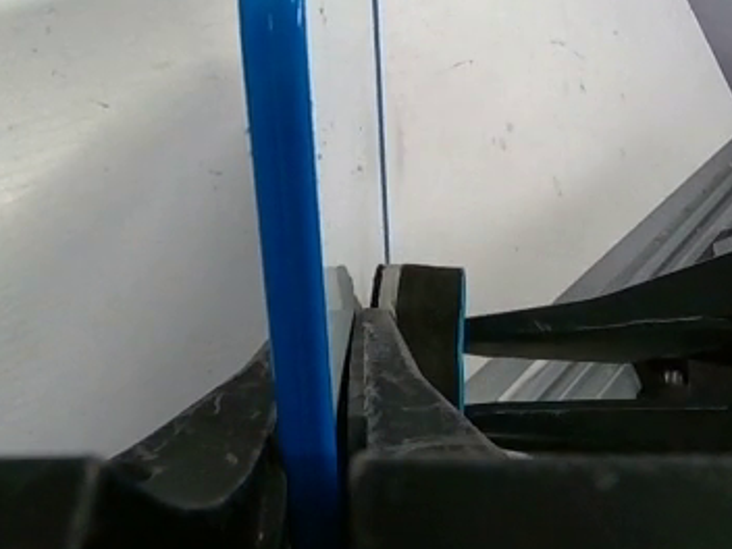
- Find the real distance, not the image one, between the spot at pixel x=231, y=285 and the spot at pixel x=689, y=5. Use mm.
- approximately 616 millimeters
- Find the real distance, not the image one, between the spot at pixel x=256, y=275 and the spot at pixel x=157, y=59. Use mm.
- approximately 107 millimeters
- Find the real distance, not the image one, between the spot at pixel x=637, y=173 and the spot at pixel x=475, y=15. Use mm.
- approximately 178 millimeters
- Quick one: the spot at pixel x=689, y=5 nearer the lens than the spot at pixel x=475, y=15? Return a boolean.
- false
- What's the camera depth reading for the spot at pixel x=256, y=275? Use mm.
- approximately 372 millimeters
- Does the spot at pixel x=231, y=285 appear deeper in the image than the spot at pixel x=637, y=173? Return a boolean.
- false
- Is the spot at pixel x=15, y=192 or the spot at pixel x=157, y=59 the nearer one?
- the spot at pixel x=15, y=192
